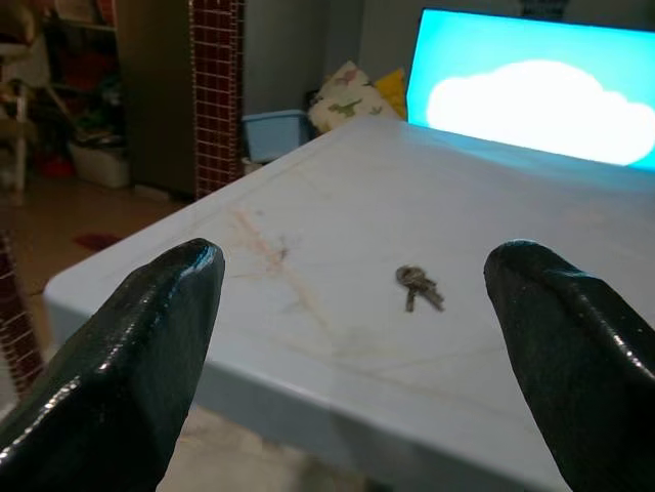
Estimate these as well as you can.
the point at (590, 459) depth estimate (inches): 2.6
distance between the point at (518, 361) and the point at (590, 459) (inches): 0.9
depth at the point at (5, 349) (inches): 32.7
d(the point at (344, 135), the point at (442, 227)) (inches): 14.8
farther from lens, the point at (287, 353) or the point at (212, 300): point at (287, 353)
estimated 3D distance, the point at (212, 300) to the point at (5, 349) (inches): 38.9
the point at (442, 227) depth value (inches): 16.3
